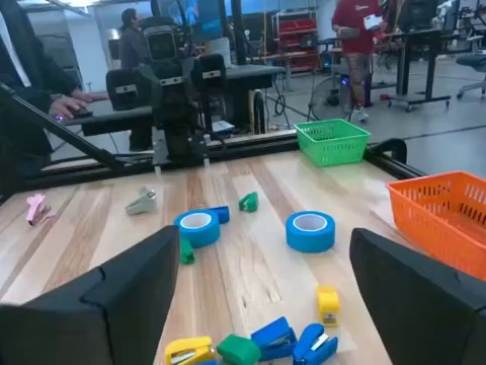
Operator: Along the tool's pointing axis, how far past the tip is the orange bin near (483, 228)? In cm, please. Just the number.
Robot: 25.5
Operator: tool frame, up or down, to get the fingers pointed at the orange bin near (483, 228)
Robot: down
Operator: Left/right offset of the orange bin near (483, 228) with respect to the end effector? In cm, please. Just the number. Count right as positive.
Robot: 28.9
